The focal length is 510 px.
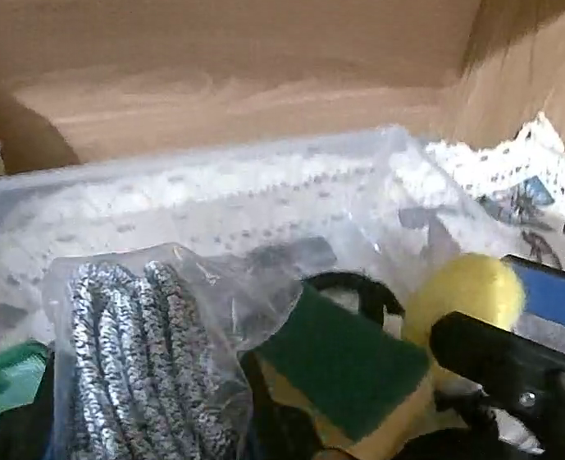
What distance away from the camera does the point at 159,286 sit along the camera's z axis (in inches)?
4.35

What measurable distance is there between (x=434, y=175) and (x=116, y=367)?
19.1 cm

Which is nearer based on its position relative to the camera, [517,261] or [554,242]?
[517,261]

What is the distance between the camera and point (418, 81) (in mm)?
445

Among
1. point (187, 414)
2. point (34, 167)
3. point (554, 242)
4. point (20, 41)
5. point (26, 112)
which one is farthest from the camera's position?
point (554, 242)

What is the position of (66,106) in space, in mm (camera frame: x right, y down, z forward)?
(-129, -77, 280)

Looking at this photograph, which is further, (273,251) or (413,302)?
(273,251)

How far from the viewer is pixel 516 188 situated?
394 millimetres

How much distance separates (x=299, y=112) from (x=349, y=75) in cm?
5.4

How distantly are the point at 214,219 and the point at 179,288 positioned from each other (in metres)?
0.168

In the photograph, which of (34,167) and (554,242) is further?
(554,242)

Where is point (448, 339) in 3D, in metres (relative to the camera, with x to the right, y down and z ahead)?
(0.052, 0.032, 0.146)

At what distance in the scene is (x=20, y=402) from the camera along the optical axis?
0.464ft

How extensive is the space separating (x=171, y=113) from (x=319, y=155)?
0.135 meters

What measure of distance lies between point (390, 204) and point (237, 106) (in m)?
0.141

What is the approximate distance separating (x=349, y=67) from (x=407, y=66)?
6.8cm

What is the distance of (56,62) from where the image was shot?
25.9 cm

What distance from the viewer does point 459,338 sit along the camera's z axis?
0.143 metres

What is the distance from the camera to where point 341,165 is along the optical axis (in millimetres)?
258

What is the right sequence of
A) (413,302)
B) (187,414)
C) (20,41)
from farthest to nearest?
(20,41), (413,302), (187,414)

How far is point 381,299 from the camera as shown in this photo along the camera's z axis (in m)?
0.215

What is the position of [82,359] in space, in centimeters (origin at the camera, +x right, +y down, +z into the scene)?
(-4.0, 2.6, 9.4)

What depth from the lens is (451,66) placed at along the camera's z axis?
454 mm
